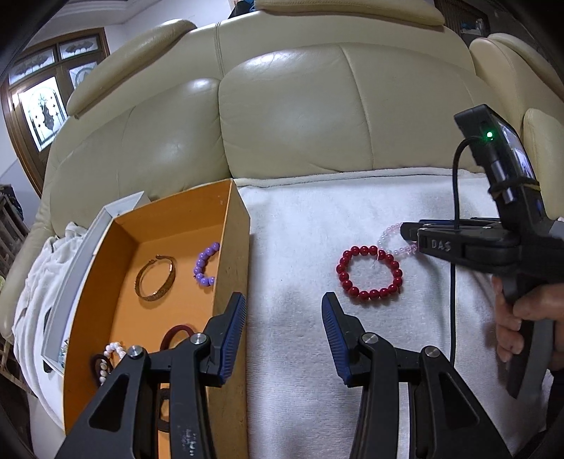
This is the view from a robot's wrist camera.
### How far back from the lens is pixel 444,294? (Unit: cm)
15.7 cm.

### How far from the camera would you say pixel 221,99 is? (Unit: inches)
13.4 in.

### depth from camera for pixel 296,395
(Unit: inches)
5.3 in.

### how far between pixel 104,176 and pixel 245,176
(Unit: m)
0.348 m.

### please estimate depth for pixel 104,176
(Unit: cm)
35.9 cm.

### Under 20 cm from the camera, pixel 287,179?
No.

